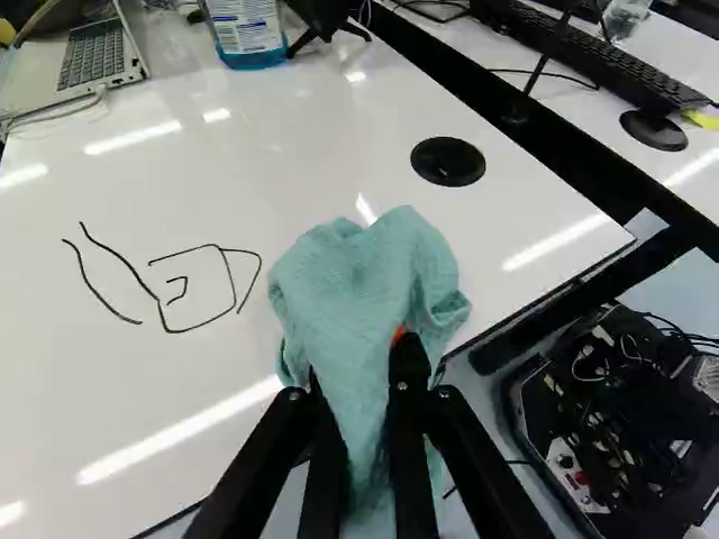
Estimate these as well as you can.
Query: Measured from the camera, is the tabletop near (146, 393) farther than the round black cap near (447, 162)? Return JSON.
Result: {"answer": false}
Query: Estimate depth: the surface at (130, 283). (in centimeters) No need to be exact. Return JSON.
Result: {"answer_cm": 24}
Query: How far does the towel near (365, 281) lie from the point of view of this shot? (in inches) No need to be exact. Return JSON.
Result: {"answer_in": 6}
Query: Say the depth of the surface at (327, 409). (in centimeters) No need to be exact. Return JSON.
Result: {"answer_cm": 12}
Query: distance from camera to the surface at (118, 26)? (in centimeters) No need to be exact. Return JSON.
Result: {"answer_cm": 48}
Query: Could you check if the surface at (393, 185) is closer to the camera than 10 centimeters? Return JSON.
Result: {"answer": false}
